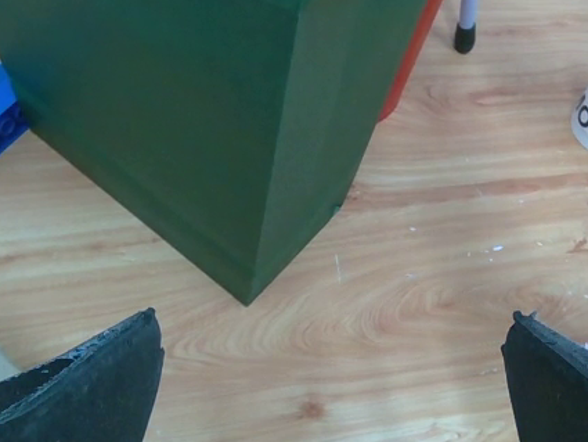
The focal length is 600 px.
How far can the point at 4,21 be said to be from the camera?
1.124ft

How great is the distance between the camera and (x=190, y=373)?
38.2 centimetres

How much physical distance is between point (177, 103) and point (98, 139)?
0.386 feet

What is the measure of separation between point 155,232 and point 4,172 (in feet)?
0.377

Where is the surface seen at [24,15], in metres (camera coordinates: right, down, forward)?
(-0.137, -0.104, 0.320)

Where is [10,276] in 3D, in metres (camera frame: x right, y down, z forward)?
(-0.182, 0.037, 0.398)

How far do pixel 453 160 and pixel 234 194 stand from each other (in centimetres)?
25.9

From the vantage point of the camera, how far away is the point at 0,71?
0.435 meters

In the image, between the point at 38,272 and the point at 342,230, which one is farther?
the point at 342,230

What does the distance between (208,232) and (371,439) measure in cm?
16.8

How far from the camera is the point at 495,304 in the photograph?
0.436 meters

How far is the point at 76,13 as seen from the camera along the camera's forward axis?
28.0 cm

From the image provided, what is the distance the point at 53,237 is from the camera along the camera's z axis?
415 mm

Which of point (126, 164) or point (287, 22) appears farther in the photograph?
point (126, 164)

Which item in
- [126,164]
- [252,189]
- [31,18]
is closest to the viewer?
[252,189]

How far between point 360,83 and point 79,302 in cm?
23.3

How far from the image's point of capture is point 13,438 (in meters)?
0.081

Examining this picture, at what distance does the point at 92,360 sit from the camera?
0.109 metres

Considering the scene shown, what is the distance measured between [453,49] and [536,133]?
0.374 ft

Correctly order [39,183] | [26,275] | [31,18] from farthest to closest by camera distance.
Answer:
[39,183], [26,275], [31,18]

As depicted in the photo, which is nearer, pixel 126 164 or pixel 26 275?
pixel 126 164

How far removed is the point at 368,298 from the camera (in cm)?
42.5

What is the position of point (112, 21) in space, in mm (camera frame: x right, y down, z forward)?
(-76, -84, 264)
